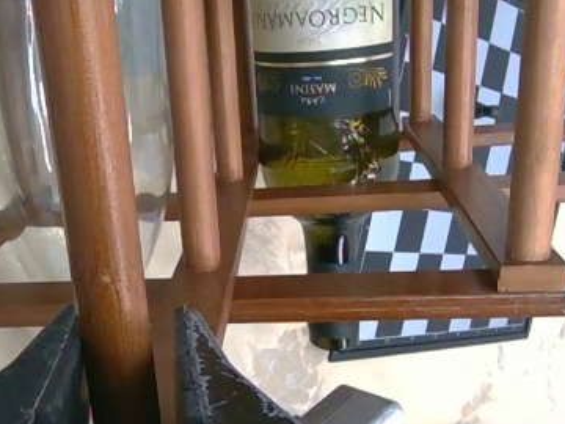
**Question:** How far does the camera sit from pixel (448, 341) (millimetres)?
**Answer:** 642mm

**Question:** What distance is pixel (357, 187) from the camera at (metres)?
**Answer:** 0.329m

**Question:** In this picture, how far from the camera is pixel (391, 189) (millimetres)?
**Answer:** 327mm

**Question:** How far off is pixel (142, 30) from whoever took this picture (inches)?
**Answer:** 10.2in

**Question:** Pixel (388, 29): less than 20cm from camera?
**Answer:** No

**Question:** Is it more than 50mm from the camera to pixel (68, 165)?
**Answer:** Yes

